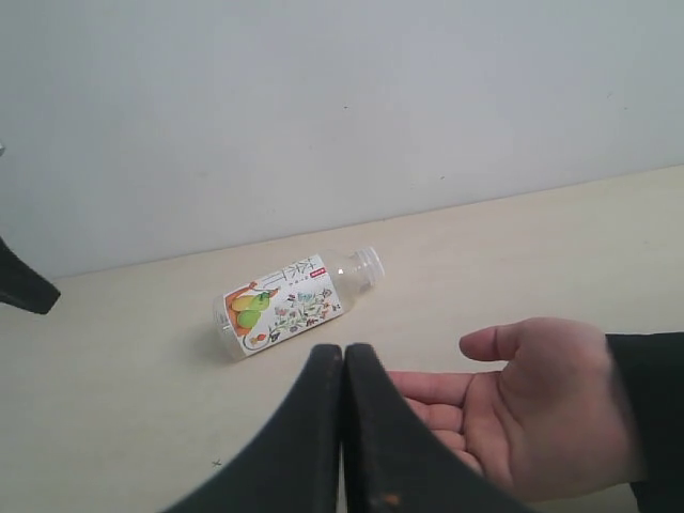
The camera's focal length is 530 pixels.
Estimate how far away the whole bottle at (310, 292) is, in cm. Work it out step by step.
Actual size ≈ 16.7 cm
Edge pixels: (219, 332), (380, 262)
Size in the image = √((380 − 219)² + (332 − 262)²) = 176 px
Depth = focal length × actual size / size in the image = 530 × 16.7 / 176 = 50.3 cm
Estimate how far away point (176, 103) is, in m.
0.584
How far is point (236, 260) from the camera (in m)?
0.663
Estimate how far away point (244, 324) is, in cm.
48.0
